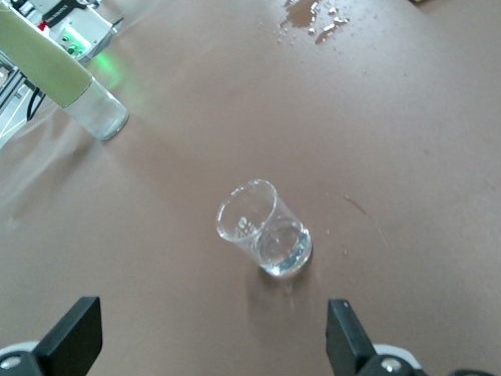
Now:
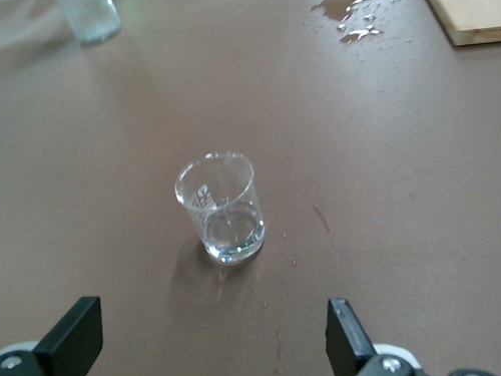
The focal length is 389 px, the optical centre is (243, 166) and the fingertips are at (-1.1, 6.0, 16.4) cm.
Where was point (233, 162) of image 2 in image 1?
[257, 188]
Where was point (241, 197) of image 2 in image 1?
[274, 214]
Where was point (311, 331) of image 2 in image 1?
[383, 306]
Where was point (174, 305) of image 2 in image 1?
[258, 329]
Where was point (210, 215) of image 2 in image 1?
[258, 240]
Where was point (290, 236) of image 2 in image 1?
[333, 231]
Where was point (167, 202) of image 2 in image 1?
[219, 243]
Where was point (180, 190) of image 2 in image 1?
[222, 229]
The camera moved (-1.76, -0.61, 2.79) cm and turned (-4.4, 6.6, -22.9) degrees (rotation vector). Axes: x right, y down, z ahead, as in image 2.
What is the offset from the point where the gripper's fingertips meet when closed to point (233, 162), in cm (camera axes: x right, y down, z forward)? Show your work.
Match in image 1: (257, 188)
Lens distortion: small
Corrected for the turn = (257, 188) rotated by (4.4, -6.6, 22.9) degrees = (210, 154)
Parallax in x = 210 - 233 = -23 px
Pixels from centre = 210 - 243 = -33 px
Depth = (focal length * move right - pixels from centre * move ahead) / parallax = (389 * (-1.76) - (-33) * 2.79) / (-23) = (-684.64 - (-92.07)) / (-23) = -592.57 / (-23) = 25.8 cm
Right of the camera = (x - centre x) * depth / focal length = (233 - 243) * 25.8 / 389 = -0.7 cm
Down from the camera = (y - centre y) * depth / focal length = (162 - 166) * 25.8 / 389 = -0.3 cm
From the fingertips = (right, down, depth) - fingertips = (-0.7, -0.3, 25.8) - (-1.1, 6.0, 16.4) = (0.4, -6.3, 9.4) cm
Is that point where the fingertips would close? no
